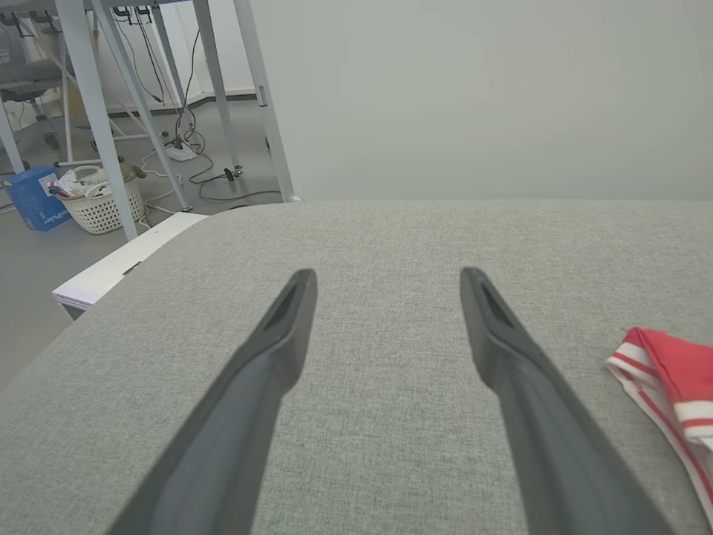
(1) Is the spot at (154, 311) less than 50 cm from the camera?
Solution: Yes.
(2) Need to know if the white basket at (99, 203) is further from the camera than the spot at (34, 79).
Solution: No.
(3) Is the spot at (384, 160) more than 50 cm from where the picture was taken?
Solution: Yes.
(4) Report the depth value at the spot at (683, 21). In centimeters, please.
Solution: 41.7 cm.
(5) Measure how far the spot at (154, 311) and the white basket at (99, 203) are from each other. In centimeters, please.
Solution: 120.5 cm.
